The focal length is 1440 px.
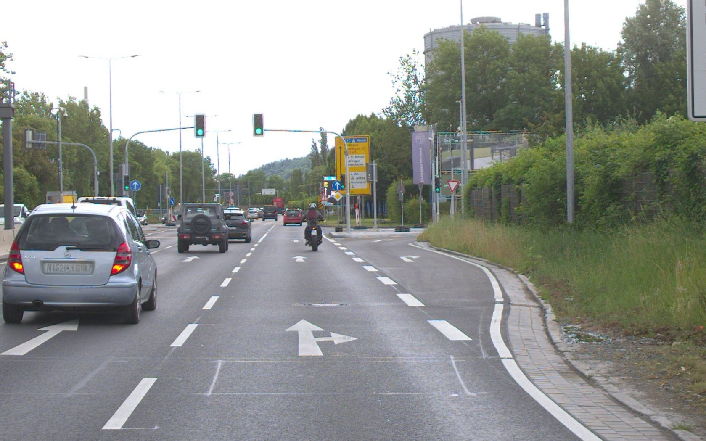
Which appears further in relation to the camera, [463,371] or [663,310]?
[663,310]

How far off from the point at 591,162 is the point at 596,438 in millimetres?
29993

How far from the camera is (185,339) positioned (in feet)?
55.2

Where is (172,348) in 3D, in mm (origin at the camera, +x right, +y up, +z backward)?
(-1978, -1395, -15751)

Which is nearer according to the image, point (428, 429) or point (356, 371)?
point (428, 429)

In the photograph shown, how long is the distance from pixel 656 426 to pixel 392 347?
5.84 m

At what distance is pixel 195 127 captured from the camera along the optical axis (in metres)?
79.8

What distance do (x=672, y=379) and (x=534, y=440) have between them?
3637mm

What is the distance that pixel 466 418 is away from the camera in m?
10.6

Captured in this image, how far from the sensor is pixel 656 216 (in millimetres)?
29143

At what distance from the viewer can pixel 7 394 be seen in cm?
1180

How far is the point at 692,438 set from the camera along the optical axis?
965 centimetres

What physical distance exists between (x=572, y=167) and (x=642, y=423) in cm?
2854

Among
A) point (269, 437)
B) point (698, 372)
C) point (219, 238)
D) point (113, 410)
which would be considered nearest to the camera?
point (269, 437)

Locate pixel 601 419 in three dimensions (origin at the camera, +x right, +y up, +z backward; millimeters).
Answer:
(1826, -1452, -10592)

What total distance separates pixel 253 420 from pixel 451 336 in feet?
22.7

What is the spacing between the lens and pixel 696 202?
1128 inches

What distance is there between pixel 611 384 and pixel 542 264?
20693 mm

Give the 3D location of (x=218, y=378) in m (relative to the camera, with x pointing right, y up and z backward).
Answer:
(-1.23, -1.43, -13.15)

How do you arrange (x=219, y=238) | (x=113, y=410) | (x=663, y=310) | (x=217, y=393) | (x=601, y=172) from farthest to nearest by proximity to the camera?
(x=219, y=238) → (x=601, y=172) → (x=663, y=310) → (x=217, y=393) → (x=113, y=410)

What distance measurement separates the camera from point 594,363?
47.6 ft

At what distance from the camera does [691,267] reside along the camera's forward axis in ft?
65.4

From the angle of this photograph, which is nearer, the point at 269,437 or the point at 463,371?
the point at 269,437
